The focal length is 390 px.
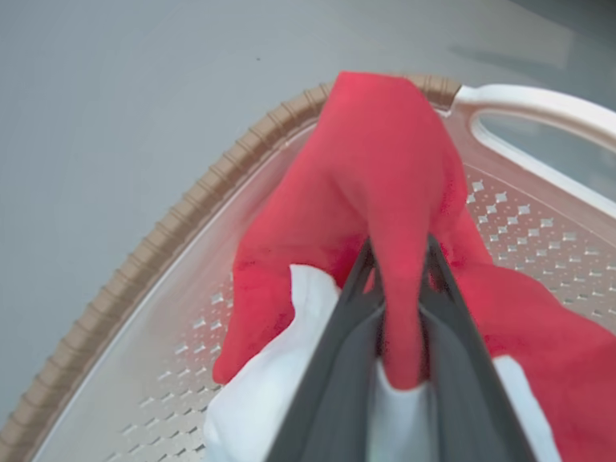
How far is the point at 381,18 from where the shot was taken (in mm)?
340

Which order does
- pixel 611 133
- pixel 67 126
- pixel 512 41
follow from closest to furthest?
pixel 611 133
pixel 512 41
pixel 67 126

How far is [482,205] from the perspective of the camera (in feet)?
0.659

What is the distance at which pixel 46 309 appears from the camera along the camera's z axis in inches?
12.76

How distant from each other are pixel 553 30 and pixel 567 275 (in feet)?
0.811

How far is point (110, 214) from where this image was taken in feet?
1.094

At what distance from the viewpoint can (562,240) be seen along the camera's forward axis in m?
0.184

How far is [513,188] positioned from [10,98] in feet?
1.347

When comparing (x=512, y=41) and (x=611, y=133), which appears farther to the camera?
(x=512, y=41)

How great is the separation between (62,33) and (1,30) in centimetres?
6.1

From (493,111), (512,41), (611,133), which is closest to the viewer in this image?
(611,133)

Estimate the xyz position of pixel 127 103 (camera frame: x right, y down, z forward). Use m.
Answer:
(-0.146, -0.106, 0.355)

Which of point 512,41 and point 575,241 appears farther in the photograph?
point 512,41

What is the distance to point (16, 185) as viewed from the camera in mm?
352

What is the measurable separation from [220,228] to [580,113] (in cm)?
13.4

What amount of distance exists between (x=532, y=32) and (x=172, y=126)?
32.2 centimetres

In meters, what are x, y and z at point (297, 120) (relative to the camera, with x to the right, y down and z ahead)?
(-0.003, -0.040, 0.145)

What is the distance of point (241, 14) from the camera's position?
1.185 feet

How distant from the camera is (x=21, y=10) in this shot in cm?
39.7

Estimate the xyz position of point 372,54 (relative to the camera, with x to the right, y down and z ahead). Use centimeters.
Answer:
(5.5, -15.2, 33.3)

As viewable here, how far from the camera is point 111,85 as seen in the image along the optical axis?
14.23 inches

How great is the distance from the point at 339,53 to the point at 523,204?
0.738 ft
